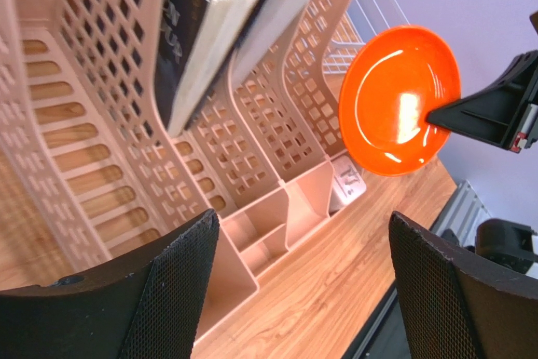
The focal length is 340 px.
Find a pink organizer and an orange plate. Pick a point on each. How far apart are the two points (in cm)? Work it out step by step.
Pink organizer: at (120, 181), depth ~ 31.5 cm
Orange plate: at (401, 80), depth ~ 35.1 cm
Difference across the image ~ 29.4 cm
Depth difference = 35.1 - 31.5 = 3.6 cm
Straight-line distance = sqrt(difference across the image**2 + depth difference**2) = sqrt(29.4**2 + 3.6**2) = 29.6 cm
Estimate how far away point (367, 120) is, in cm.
35.2
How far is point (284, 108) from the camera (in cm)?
39.7
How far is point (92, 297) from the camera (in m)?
0.061
